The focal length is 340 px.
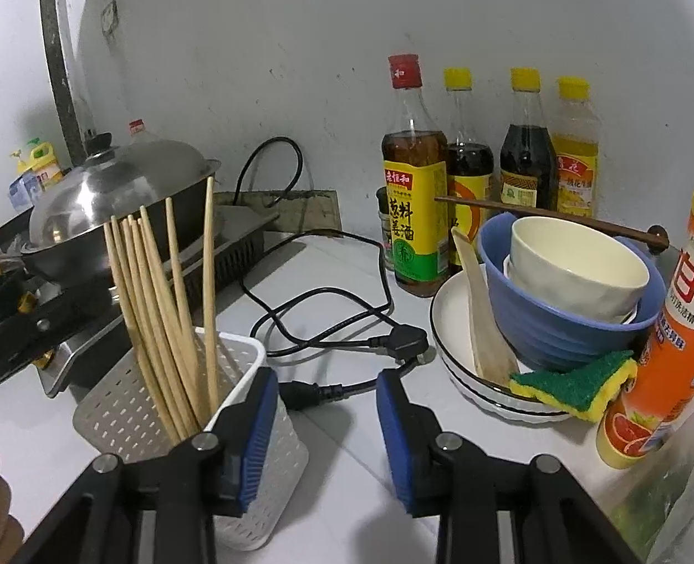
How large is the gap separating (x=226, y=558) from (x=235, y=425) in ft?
0.570

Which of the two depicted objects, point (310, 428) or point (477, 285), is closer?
point (310, 428)

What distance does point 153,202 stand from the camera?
0.329m

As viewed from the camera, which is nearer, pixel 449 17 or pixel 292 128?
pixel 449 17

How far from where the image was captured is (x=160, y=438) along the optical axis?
0.672ft

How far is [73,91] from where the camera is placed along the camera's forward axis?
0.710 meters

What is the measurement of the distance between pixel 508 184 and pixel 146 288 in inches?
13.41

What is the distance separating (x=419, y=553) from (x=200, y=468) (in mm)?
178

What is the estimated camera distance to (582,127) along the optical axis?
267mm

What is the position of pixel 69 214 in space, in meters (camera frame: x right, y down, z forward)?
(-0.319, -0.081, 0.290)

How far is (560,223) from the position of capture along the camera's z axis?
0.846 ft

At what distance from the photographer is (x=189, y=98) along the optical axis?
1.851 ft

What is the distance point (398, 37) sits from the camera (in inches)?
13.59

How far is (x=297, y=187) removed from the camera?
56.2 centimetres

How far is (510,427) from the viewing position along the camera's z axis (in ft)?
0.749

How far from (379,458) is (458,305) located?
6.19 inches

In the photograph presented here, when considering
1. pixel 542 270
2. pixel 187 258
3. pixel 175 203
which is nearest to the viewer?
pixel 542 270

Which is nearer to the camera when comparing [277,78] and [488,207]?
[488,207]

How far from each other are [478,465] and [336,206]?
504 mm

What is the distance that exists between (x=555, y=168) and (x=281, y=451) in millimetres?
357

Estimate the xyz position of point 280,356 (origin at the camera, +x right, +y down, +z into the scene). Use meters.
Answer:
(-0.067, 0.075, 0.335)

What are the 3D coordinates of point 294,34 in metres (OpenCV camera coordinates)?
(-0.072, -0.368, 0.403)

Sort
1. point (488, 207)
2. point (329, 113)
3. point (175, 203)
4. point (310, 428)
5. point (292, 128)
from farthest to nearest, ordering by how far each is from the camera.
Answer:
point (292, 128)
point (329, 113)
point (175, 203)
point (488, 207)
point (310, 428)
